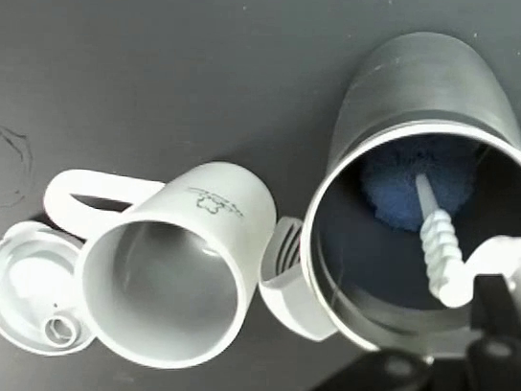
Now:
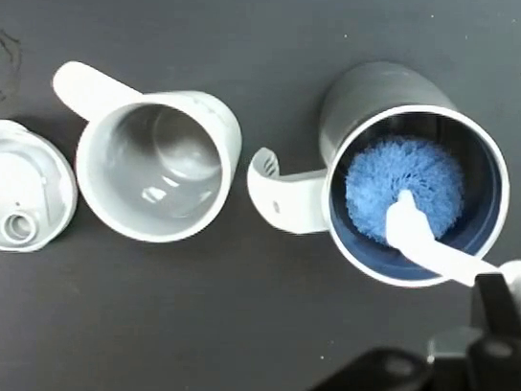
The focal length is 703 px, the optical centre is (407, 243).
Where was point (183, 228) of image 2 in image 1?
[209, 346]
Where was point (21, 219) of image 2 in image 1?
[60, 323]
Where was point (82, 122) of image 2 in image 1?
hidden
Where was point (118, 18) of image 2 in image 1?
[120, 95]
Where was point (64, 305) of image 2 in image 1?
out of view
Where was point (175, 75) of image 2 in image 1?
[192, 147]
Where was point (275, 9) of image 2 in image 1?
[288, 57]
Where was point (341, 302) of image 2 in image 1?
hidden
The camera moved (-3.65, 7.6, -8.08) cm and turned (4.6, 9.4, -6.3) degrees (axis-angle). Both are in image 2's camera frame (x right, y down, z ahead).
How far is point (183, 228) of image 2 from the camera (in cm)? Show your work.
Match in image 1: (209, 346)
Lens distortion: small
Corrected for the turn = (209, 346) rotated by (-4.6, -9.4, 6.3) degrees = (59, 382)
Parallax in y = 382 - 228 = 154 px
Pixels from centre = 382 - 243 = 139 px
Depth = (focal length × move down - pixels from centre × move ahead) / parallax = (703 × 7.6 - 139 × (-8.08)) / 154 = (5342.8 - (-1123.12)) / 154 = 6465.92 / 154 = 42.0 cm
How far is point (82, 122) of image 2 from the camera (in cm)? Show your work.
Match in image 1: hidden, so can't triangulate
Estimated depth ≈ 51.1 cm
